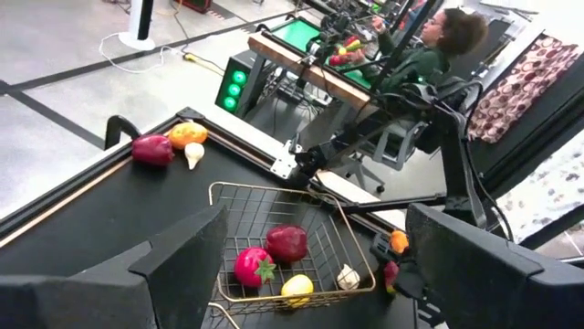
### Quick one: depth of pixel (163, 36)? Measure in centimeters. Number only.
315.5

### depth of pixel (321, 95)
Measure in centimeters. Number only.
305.0

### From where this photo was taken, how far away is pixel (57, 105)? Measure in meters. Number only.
1.827

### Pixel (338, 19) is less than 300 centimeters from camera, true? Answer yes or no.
Yes.

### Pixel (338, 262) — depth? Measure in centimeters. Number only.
68.3

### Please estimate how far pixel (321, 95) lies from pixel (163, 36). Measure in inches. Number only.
71.5

